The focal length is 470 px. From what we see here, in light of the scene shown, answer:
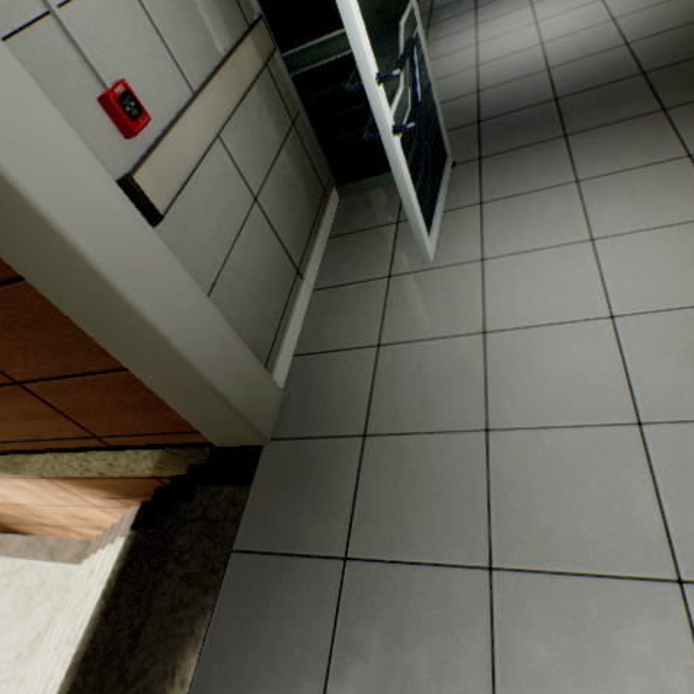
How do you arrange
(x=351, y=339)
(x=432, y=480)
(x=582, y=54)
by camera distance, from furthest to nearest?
(x=582, y=54) → (x=351, y=339) → (x=432, y=480)

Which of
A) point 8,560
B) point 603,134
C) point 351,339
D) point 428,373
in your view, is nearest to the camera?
point 428,373

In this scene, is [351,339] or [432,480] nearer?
[432,480]

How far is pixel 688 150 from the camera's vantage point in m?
2.37

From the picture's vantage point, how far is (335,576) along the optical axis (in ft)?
5.37

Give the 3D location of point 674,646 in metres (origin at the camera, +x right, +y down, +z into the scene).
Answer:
(0.84, 0.77, 1.21)

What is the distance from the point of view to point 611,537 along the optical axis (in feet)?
4.63

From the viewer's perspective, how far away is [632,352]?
1.77m

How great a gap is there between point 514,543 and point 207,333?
133cm

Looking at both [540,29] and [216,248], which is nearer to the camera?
[216,248]

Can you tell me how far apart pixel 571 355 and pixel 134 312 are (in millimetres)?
1631

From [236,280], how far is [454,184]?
5.30 ft

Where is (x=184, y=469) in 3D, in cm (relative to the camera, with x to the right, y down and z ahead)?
(-90, 67, 255)

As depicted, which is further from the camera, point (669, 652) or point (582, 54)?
point (582, 54)

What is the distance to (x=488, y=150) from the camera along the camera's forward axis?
3.05 meters

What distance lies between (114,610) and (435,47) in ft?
17.4

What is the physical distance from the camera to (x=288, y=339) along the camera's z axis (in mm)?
2451

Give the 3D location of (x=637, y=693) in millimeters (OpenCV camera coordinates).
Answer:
(731, 871, 1174)

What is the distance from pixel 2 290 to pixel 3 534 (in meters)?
4.79

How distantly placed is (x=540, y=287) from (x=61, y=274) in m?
1.91

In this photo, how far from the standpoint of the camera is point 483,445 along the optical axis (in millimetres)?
1751

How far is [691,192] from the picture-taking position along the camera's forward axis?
2.18 meters

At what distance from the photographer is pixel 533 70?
3536 mm
